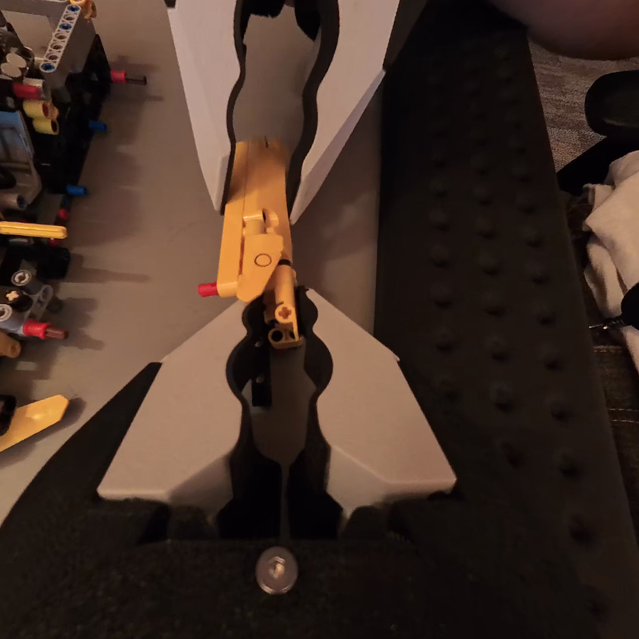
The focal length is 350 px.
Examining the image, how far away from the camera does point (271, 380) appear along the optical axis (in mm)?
155

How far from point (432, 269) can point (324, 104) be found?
8.7cm

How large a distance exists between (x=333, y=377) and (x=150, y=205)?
15.4 cm

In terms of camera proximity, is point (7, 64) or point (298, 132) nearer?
point (7, 64)

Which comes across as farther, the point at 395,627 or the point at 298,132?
the point at 298,132

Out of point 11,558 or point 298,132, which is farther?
point 298,132

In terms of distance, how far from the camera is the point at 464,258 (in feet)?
0.585

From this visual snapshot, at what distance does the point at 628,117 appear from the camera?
32.7 centimetres

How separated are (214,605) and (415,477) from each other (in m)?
0.040

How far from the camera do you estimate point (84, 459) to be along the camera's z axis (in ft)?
0.210

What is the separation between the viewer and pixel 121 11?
0.790 ft

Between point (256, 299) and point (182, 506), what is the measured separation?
7.4 cm

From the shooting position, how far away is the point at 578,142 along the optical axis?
148.3 centimetres

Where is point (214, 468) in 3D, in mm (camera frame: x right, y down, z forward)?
(-20, 29, 65)

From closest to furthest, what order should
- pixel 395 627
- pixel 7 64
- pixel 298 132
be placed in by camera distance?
pixel 395 627
pixel 7 64
pixel 298 132

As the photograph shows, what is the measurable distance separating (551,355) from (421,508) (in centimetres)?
13.2

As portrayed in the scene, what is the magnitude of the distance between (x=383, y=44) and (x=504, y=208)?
0.360ft

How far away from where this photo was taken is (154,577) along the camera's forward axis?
46 millimetres

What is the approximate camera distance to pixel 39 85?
145 millimetres

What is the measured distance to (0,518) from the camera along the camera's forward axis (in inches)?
4.64

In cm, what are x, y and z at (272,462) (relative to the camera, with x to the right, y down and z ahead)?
(-2.0, 6.0, 14.3)

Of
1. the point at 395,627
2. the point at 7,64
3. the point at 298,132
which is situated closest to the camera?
the point at 395,627

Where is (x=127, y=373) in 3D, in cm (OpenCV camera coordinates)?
(-8.6, 2.4, 14.7)
